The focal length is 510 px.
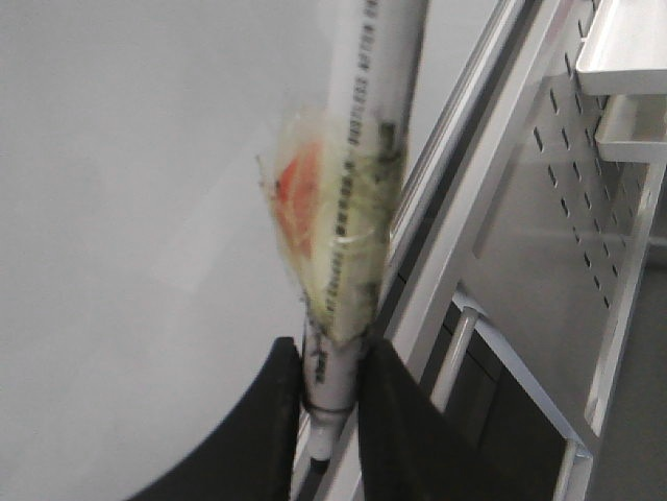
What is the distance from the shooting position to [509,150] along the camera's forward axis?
1.069 ft

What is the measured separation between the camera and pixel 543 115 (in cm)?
37.4

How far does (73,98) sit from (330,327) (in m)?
0.115

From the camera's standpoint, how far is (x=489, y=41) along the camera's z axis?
29.7cm

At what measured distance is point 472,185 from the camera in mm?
305

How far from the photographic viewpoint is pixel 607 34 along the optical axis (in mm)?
411

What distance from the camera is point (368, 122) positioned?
0.094 m

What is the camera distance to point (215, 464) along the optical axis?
67mm

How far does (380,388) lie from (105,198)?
126mm

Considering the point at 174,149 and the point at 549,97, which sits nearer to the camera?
the point at 174,149

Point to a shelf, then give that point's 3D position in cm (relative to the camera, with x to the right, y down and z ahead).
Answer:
[625,52], at (22.0, -13.4, 39.2)

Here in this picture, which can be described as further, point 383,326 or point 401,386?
point 383,326

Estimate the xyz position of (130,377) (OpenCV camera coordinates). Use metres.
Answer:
(-0.074, 0.053, 0.188)

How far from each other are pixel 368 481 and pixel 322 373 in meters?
0.024

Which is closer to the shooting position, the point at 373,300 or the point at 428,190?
the point at 373,300

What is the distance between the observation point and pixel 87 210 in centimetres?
17.1

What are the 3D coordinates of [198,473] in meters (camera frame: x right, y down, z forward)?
(-0.017, 0.031, 0.065)
